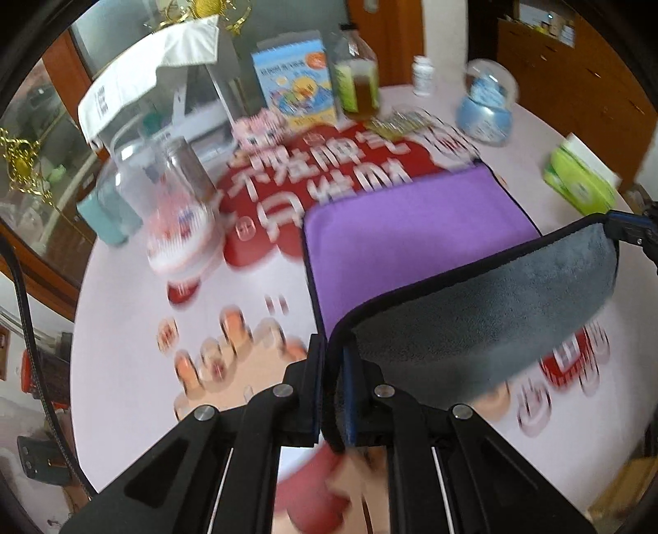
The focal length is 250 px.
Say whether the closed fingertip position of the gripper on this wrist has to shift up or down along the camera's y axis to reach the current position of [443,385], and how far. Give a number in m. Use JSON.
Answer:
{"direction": "down", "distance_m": 0.040}

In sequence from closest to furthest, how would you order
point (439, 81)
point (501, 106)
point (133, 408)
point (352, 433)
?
1. point (352, 433)
2. point (133, 408)
3. point (501, 106)
4. point (439, 81)

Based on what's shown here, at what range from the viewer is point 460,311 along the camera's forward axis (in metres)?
0.165

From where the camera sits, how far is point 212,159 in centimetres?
42.1

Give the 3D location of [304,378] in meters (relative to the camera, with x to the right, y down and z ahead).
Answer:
(-0.008, 0.037, 0.087)

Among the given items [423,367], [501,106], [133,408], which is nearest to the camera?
[423,367]

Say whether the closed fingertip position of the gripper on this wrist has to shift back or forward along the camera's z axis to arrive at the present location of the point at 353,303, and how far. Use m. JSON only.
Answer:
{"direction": "forward", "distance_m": 0.099}

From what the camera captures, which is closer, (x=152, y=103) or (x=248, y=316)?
(x=248, y=316)

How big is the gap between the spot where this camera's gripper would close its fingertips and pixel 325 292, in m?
0.111

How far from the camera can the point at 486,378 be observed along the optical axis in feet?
0.531

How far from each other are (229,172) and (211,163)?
0.077 metres

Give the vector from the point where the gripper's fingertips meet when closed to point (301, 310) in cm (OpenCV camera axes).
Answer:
(-2.5, -0.4, 10.9)

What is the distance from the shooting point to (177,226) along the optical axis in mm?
250

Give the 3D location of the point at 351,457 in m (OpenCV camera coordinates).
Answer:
(0.019, 0.145, 0.167)

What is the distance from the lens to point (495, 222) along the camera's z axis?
247 mm

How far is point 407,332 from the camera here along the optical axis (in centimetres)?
14.5

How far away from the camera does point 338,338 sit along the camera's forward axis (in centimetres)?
11.3

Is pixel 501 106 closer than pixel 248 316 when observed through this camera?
No

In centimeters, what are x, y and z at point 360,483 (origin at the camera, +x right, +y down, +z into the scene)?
(2.7, 16.6, 15.4)

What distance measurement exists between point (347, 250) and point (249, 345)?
137 millimetres

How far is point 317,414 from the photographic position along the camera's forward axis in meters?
0.071

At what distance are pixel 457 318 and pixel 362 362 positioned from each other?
0.106 meters

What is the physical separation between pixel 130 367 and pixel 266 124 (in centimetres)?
39.0

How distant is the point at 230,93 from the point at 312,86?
151 mm

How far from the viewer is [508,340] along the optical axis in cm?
17.5

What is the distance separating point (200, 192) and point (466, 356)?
1.252 feet

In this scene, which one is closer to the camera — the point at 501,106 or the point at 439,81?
the point at 501,106
